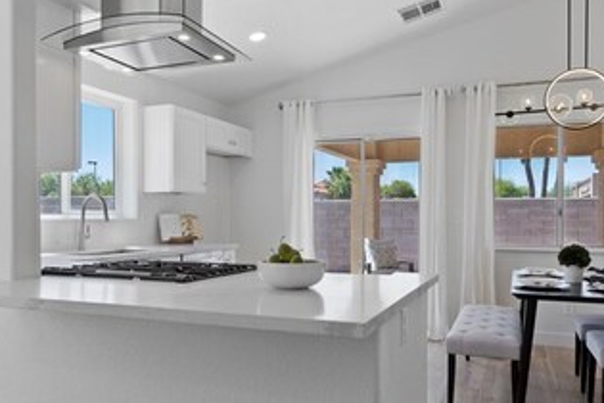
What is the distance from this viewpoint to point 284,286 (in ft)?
5.93

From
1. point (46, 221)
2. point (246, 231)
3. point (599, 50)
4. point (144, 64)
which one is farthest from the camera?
point (246, 231)

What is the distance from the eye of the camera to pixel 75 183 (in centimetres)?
418

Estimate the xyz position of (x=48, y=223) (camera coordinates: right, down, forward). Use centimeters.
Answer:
(-178, 16, 387)

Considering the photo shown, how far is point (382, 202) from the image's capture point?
5.67 m

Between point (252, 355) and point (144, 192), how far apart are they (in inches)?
132

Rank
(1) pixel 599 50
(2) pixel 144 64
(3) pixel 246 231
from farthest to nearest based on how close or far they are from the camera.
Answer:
(3) pixel 246 231 > (1) pixel 599 50 > (2) pixel 144 64

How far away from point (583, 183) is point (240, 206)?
3.37 metres

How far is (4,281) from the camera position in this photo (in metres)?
2.06

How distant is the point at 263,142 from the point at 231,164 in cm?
45

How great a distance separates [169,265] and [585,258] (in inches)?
104

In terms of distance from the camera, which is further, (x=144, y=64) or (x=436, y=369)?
(x=436, y=369)

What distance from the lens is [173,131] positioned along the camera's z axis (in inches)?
181

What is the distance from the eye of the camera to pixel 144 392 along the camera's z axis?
1.84 metres

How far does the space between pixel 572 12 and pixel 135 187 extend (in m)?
4.12

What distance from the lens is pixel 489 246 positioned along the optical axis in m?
5.08

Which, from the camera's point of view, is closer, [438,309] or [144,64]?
[144,64]

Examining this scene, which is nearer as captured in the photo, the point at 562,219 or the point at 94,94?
the point at 94,94

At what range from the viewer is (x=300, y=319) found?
125 cm

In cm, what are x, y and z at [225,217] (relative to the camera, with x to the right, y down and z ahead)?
(-84, 18, 601)

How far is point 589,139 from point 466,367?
242cm

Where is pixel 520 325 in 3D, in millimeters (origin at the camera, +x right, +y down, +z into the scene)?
(1401, 798, 3563)

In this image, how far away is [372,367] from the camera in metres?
1.52
